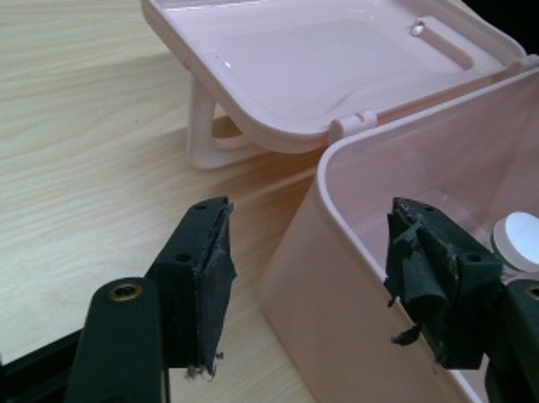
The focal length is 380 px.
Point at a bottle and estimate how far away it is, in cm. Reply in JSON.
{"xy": [524, 245], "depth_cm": 24.7}
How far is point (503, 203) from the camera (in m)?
0.30
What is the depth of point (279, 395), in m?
0.21
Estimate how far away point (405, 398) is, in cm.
13.9
